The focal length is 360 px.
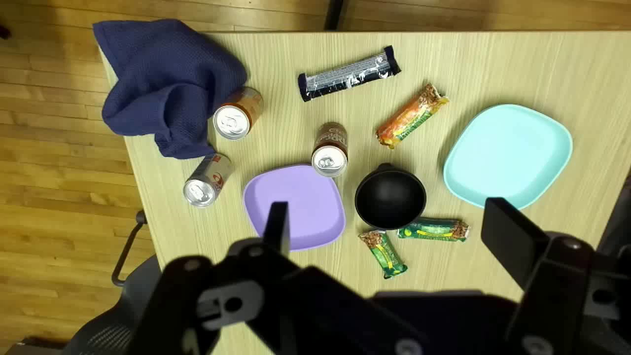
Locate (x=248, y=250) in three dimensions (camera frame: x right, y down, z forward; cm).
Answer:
(-2.2, 2.3, 11.5)

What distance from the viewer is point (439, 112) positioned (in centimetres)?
59.9

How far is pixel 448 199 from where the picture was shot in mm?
673

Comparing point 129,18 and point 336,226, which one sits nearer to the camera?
point 336,226

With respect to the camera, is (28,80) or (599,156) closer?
(599,156)

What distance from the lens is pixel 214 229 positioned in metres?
0.744

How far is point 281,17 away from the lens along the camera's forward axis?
120.9 cm

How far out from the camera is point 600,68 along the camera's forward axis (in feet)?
1.801

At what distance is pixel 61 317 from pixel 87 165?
106.2cm

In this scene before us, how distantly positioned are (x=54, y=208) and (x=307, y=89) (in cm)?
165.1

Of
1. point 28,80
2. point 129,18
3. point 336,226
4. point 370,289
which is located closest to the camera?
point 336,226

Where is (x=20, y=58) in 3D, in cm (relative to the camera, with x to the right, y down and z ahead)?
(-111.5, -44.6, 135.7)

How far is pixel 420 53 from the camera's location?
0.560 meters

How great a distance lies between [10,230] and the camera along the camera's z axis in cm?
176.8

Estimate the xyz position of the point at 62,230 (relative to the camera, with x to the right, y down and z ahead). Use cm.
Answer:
(-122.8, 25.1, 173.7)

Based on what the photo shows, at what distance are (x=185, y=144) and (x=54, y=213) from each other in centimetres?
147.9

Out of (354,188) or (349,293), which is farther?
(354,188)

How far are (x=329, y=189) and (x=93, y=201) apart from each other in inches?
55.96

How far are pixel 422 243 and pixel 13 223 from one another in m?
1.969

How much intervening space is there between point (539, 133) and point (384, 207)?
28.7 cm

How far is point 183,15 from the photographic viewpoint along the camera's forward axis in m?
1.231

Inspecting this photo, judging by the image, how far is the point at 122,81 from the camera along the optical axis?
579 mm

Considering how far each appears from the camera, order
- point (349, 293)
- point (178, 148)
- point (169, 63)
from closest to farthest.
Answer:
point (349, 293)
point (169, 63)
point (178, 148)
